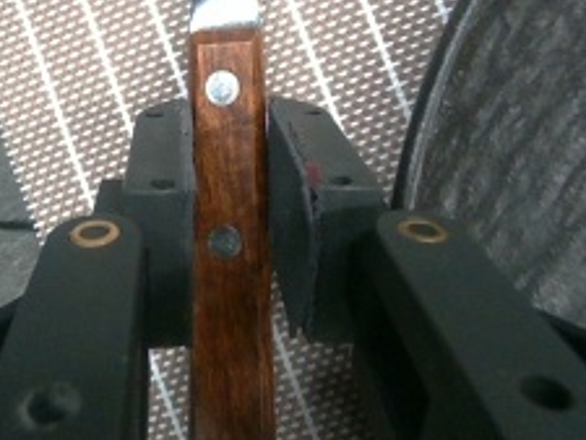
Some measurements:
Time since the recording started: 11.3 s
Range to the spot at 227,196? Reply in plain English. The spot at 227,196 is at a depth of 11.0 cm.
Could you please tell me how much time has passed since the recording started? 11.3 seconds
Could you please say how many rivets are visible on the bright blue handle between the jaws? The handle is actually brown wood rather than bright blue, and two rivets are visible on it.
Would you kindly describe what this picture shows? A black two-jaw gripper is closed around a riveted wooden handle with a shiny metal end, above a brown and white patterned surface with a dark, rimmed object on the right.
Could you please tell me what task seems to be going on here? The gripper seems to be grasping a utensil by its handle.
